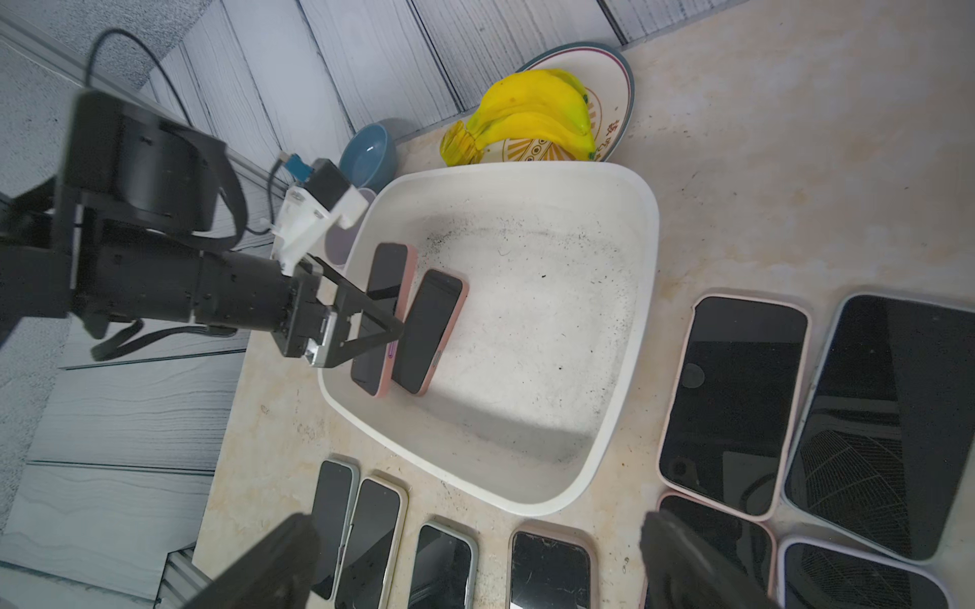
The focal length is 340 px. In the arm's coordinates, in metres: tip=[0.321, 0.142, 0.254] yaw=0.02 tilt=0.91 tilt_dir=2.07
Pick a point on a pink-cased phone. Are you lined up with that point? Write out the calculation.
Pink-cased phone: at (465, 286)
Going straight down, the gripper lands at: (627, 465)
Gap right in the picture ~ -0.161 m
Gap up in the picture ~ 0.181 m
Picture right, in the arm's axes = (cos(yaw), sin(yaw)) = (cos(0.02), sin(0.02)) = (1.000, 0.020)
Picture up, in the arm's axes = (-sin(yaw), cos(yaw)) = (-0.020, 1.000)
Move = gap right * picture right + gap up * picture up = -0.161 * (1.000, 0.020) + 0.181 * (-0.020, 1.000) = (-0.165, 0.178) m
New position = tip + move = (0.321, 0.142) + (-0.165, 0.178) = (0.156, 0.320) m
Length of the move = sqrt((-0.165)**2 + 0.178**2) = 0.243 m
Lined up (within 0.02 m)? 0.243 >= 0.02, so no
